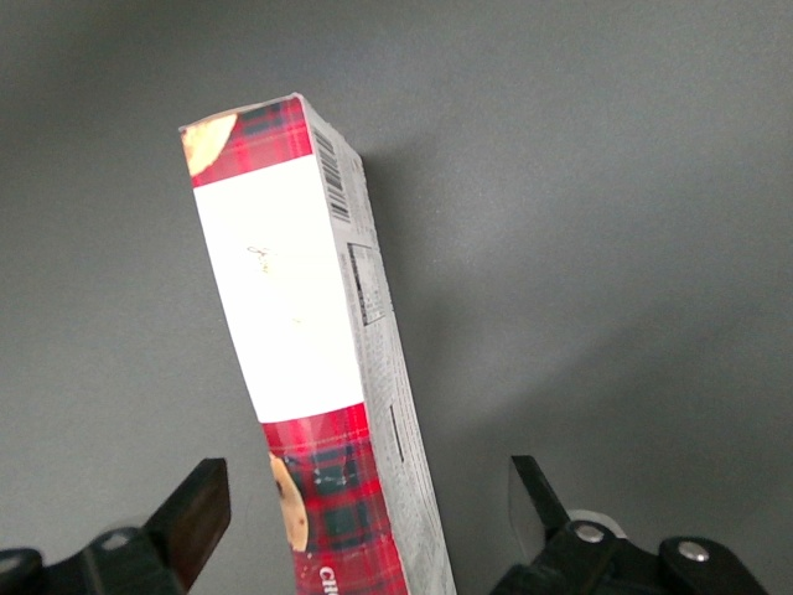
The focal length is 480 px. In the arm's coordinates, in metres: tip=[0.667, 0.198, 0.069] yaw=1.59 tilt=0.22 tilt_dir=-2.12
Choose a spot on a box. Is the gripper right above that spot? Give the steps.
Box: at (311, 372)
Going straight down, the gripper lands at: (364, 457)
Error right in the picture ≈ -0.007 m
Error up in the picture ≈ 0.034 m
Picture right, in the arm's axes = (cos(yaw), sin(yaw)) = (cos(1.59), sin(1.59)) = (-0.019, 1.000)
Picture up, in the arm's axes = (-sin(yaw), cos(yaw)) = (-1.000, -0.019)
Move = error right · picture right + error up · picture up = -0.007 · (-0.019, 1.000) + 0.034 · (-1.000, -0.019) = (-0.034, -0.008) m
Goal = tip + move = (0.667, 0.198) + (-0.034, -0.008) = (0.633, 0.190) m
Distance to move = √((-0.034)² + (-0.008)²) = 0.035 m
Lined up (within 0.02 m)? 0.035 ≥ 0.02, so no
